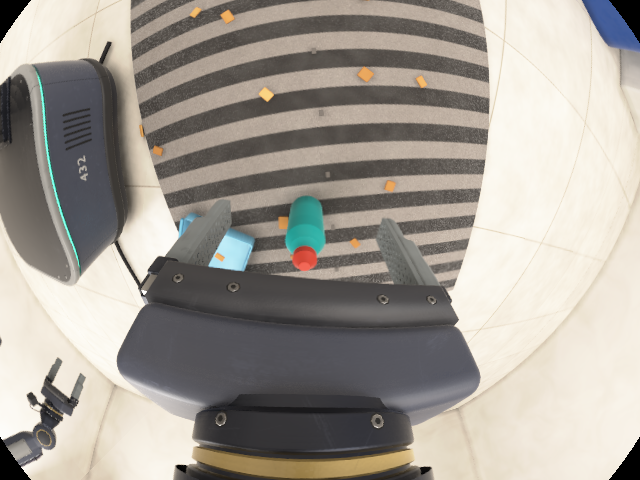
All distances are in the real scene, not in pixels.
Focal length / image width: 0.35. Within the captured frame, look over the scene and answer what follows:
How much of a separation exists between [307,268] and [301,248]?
30 mm

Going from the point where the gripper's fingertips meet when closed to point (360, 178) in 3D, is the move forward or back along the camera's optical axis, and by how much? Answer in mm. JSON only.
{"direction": "forward", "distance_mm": 273}

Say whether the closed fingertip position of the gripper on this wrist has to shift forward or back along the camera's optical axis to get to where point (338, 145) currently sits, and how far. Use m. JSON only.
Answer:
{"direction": "forward", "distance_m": 0.236}

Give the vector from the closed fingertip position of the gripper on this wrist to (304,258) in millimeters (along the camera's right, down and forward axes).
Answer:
(-12, 40, 152)

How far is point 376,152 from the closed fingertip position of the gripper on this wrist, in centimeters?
31.3

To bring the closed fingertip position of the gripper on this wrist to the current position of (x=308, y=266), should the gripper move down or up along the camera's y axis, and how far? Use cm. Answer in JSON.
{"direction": "down", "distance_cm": 5.2}

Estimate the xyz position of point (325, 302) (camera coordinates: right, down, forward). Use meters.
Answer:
(0.002, 0.020, 0.070)

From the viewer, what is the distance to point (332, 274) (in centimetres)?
57.1

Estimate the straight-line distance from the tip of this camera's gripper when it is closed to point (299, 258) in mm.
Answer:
160

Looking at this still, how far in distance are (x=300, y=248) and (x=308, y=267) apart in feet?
0.098

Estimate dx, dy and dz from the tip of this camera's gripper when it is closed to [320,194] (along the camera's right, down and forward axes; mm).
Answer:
(11, -78, 290)

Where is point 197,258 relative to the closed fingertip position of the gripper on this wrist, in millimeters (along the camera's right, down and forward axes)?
(-52, 24, -60)

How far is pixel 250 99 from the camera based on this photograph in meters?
0.342

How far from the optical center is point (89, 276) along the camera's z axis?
1.907 feet

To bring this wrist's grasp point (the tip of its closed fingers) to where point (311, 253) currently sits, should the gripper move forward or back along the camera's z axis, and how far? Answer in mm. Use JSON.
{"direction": "forward", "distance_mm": 157}

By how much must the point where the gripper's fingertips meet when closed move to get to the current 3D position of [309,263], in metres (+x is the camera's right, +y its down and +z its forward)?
(-0.005, 0.047, 0.152)

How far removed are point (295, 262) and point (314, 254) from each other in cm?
3.0

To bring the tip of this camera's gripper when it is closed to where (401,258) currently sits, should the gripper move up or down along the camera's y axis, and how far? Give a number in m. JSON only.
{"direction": "down", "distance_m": 0.025}

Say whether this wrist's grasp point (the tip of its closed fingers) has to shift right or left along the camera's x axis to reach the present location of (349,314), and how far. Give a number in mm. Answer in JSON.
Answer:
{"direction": "right", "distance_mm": 19}

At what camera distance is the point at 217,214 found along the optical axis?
131mm
